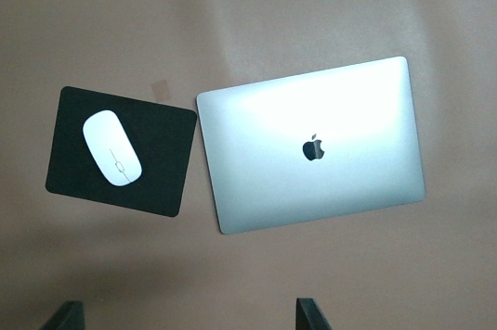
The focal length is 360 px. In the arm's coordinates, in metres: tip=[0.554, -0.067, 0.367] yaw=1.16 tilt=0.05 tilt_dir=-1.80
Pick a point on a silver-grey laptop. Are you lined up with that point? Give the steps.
Silver-grey laptop: at (316, 145)
Going straight down, the gripper lands at: (219, 189)
Offset right in the image ≈ 0.140 m
Offset up in the image ≈ 0.063 m
Image right, in the arm's axes = (cos(yaw), sin(yaw)) = (cos(1.16), sin(1.16)) = (0.399, 0.917)
Image up, in the arm's axes = (-sin(yaw), cos(yaw)) = (-0.917, 0.399)
Move = offset right * image right + offset up * image up = 0.140 * (0.399, 0.917) + 0.063 * (-0.917, 0.399) = (-0.002, 0.154) m
Target = tip + move = (0.554, -0.067) + (-0.002, 0.154) = (0.552, 0.087) m
Distance to move = sqrt((-0.002)^2 + 0.154^2) = 0.154 m
Lined up (within 0.02 m)? 0.154 >= 0.02, so no
